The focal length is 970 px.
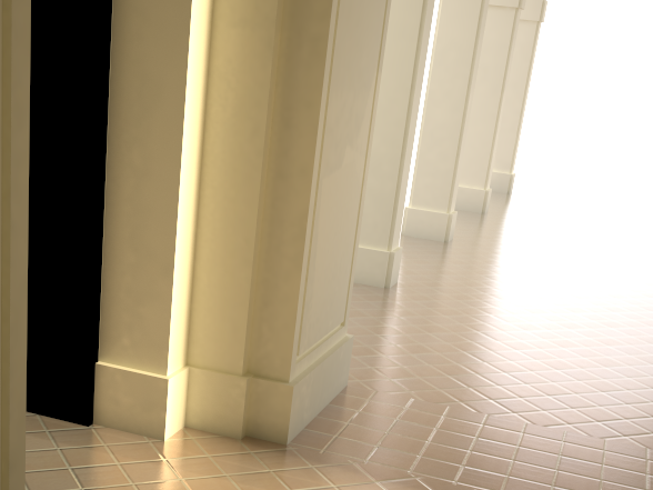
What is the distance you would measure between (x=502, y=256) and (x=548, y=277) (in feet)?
4.19

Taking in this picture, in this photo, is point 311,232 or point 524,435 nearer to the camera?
point 311,232

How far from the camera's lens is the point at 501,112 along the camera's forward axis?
18648 mm

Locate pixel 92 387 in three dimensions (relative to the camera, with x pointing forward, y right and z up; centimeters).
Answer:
(630, -154, -92)

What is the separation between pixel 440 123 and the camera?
1497 cm

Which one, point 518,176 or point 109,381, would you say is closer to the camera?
point 109,381

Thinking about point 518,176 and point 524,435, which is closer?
point 524,435

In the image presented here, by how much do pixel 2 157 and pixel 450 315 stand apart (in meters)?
7.94

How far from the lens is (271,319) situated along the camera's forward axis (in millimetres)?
6378

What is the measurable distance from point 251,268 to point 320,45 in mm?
1393

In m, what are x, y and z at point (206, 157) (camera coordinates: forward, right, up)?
(6.24, -0.76, 0.54)

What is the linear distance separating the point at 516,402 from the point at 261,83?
348 cm

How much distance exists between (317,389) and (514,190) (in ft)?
55.7

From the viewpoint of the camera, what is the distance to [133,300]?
6.21 m

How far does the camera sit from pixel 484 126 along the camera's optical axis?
18.6 m

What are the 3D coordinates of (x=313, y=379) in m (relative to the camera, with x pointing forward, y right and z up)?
(6.80, -0.09, -0.94)

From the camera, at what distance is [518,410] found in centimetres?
772

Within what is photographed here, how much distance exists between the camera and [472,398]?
7.88 meters

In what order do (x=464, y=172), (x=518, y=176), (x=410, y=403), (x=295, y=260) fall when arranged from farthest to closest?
(x=518, y=176), (x=464, y=172), (x=410, y=403), (x=295, y=260)

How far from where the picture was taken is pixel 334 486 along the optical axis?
231 inches

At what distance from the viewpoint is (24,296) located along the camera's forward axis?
3242mm

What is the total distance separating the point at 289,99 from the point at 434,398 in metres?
2.87

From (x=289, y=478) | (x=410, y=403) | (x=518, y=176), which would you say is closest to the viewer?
(x=289, y=478)
